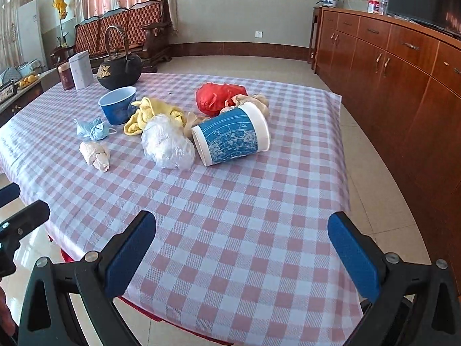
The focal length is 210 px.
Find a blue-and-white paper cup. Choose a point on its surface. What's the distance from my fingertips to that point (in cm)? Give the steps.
Where the fingertips would meet: pixel (242, 209), depth ≈ 12.9 cm
Blue-and-white paper cup: pixel (238, 132), depth ≈ 24.5 cm
Ahead = object depth - fingertip depth = 24.5 - 12.9 = 11.6 cm
Right of the fingertips ≈ -0.5 cm
Down from the fingertips ≈ -6.1 cm
Distance = √(ahead² + right² + down²) = √(11.6² + (-0.5)² + (-6.1)²) = 13.1 cm
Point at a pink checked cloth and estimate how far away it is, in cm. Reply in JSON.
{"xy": [241, 261], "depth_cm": 17.2}
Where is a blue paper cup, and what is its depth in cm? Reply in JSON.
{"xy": [116, 106], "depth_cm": 33.1}
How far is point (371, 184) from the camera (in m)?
0.844
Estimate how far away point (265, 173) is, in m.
0.262
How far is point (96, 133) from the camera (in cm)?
30.1
